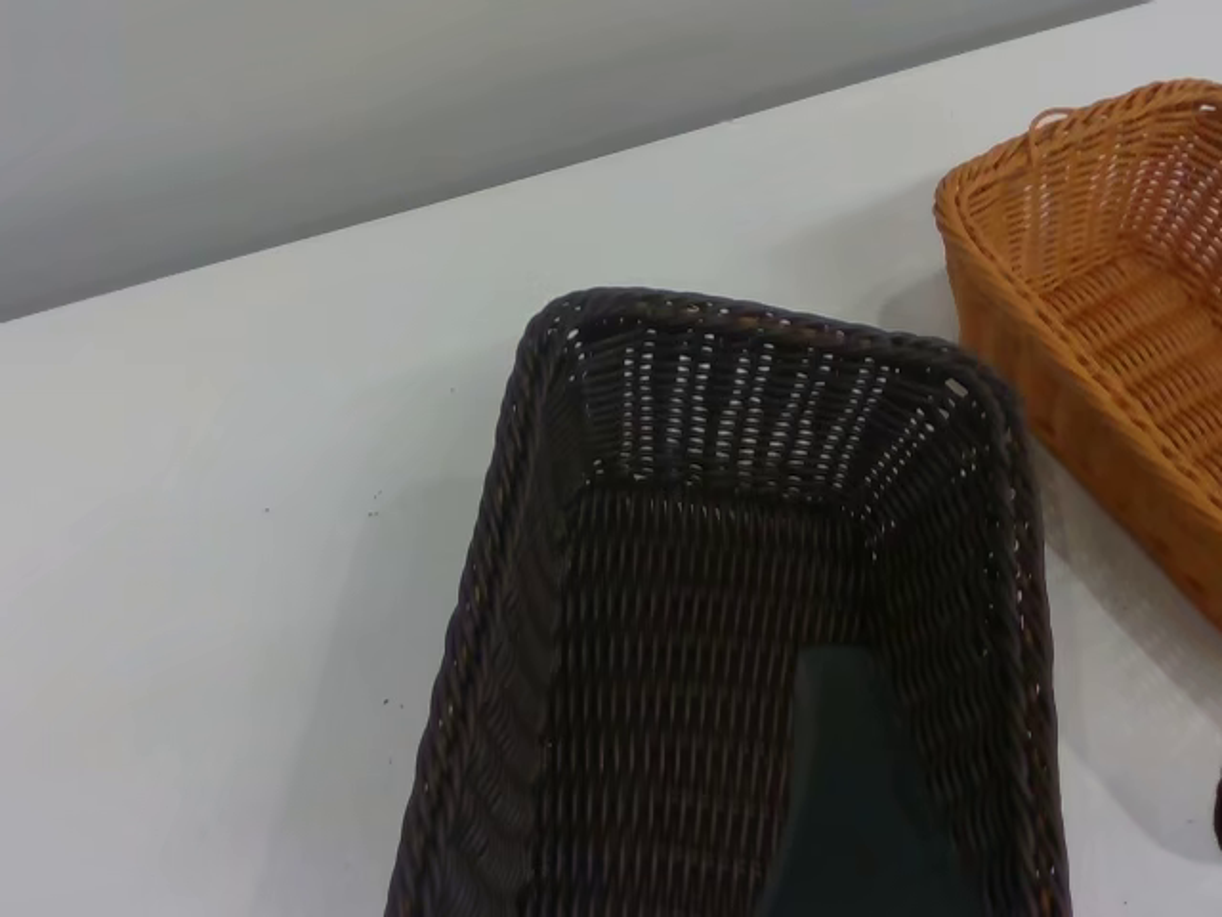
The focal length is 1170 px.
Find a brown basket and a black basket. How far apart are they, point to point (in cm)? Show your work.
Brown basket: pixel (1127, 306), depth ≈ 63.5 cm
Black basket: pixel (726, 574), depth ≈ 51.6 cm
Difference in the image plane ≈ 26.3 cm
Depth difference = 63.5 − 51.6 = 11.9 cm
Straight-line distance = √(difference in the image plane² + depth difference²) = √(26.3² + 11.9²) = 28.9 cm
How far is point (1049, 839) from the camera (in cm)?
37.3
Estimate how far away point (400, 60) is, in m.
0.676
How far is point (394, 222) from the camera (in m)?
0.648
